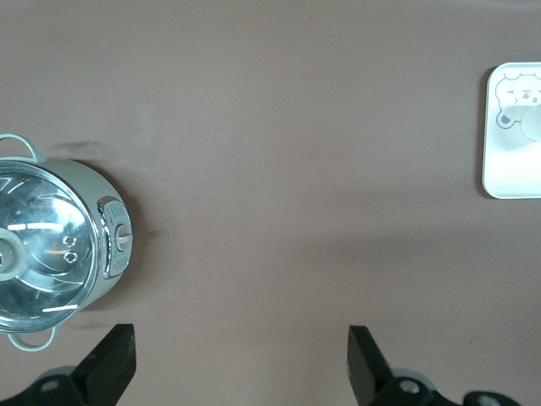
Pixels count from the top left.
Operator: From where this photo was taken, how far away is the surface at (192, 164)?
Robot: About 61.0 centimetres
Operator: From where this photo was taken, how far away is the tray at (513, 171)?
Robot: About 61.4 centimetres
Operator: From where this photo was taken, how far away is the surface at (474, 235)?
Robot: About 62.8 centimetres
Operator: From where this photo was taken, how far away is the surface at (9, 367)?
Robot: About 63.9 centimetres
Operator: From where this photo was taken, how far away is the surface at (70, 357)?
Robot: About 63.9 centimetres
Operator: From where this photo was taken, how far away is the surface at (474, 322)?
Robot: About 64.2 centimetres
